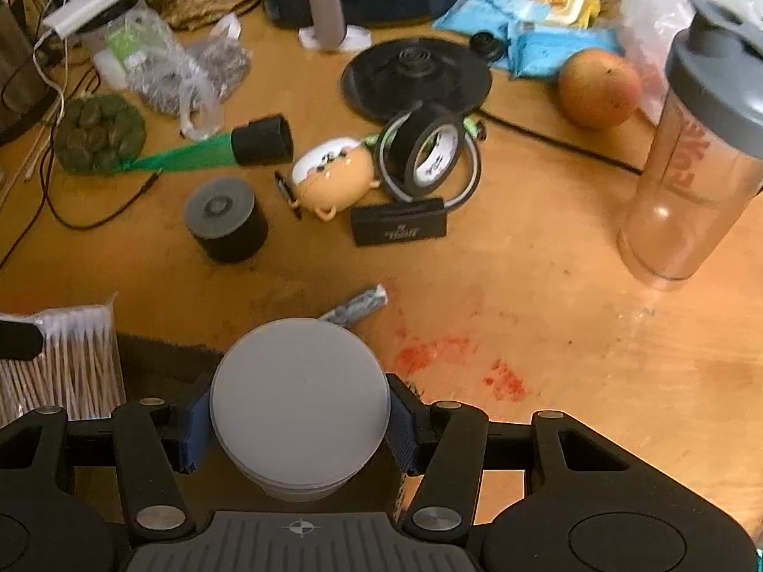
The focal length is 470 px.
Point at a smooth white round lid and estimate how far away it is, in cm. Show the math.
Position in the image: (299, 395)
Opposite edges: (211, 403), (389, 403)
Apparent size = 389 − 211 = 178 px
Actual size ≈ 4.4 cm
Depth = focal length × actual size / apparent size = 470 × 4.4 / 178 = 11.6 cm
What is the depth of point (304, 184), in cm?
29.1
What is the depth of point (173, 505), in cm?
5.9
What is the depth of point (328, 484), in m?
0.102
